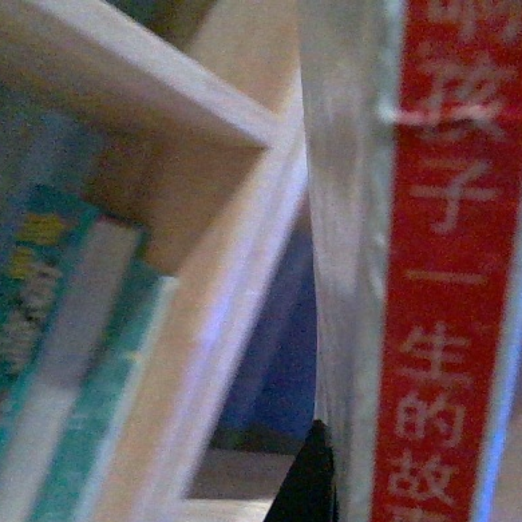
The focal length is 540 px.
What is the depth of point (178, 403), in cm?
31.9
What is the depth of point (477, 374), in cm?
5.3
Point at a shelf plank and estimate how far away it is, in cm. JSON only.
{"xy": [90, 60], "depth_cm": 28.1}
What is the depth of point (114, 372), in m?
0.348
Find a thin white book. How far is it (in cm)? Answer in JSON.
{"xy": [75, 335], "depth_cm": 36.3}
